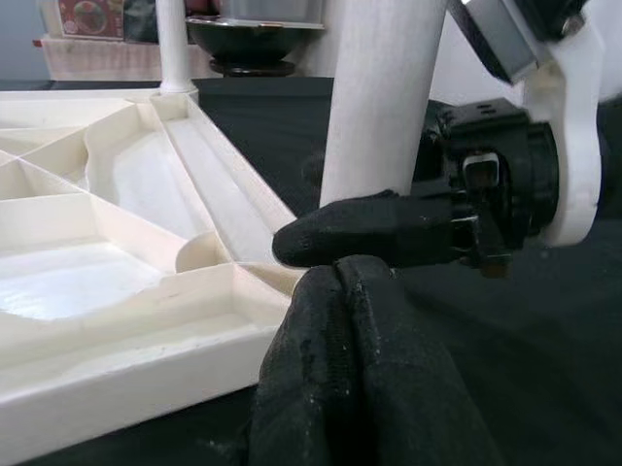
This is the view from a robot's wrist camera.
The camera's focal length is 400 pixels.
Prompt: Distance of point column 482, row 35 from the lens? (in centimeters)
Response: 12.6 centimeters.

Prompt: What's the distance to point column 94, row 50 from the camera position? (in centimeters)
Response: Approximately 107.6 centimeters.

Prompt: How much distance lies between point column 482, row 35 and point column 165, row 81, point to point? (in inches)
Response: My estimate is 17.0 inches.

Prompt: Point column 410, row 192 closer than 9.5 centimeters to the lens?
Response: No

